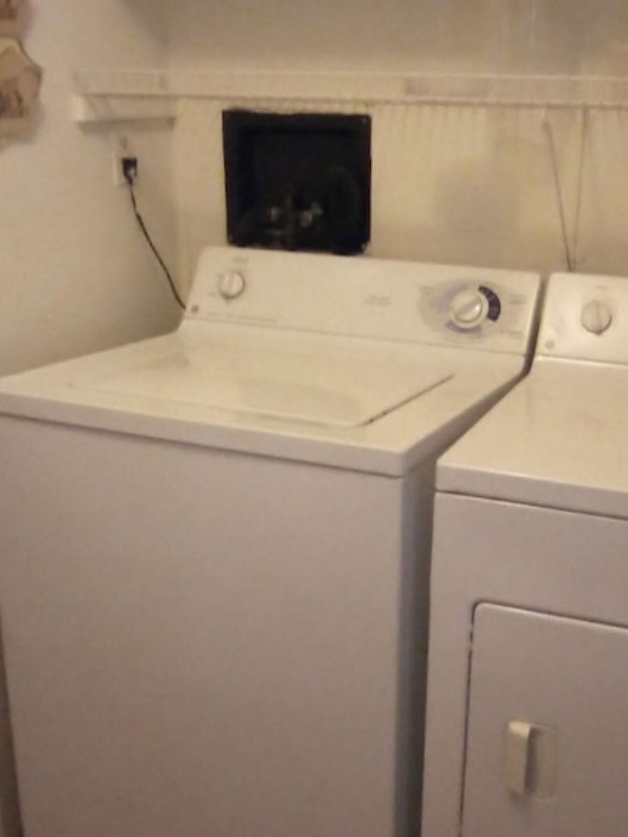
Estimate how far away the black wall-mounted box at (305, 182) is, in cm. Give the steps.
Edges: (224, 182), (371, 182)
Physical size ≈ 30.3 cm
Size in pixels = 371 - 224 = 147 px
Focal length ≈ 960 px
Distance = focal length · physical size / size in pixels = 960 · 30.3 / 147 = 197.9 cm
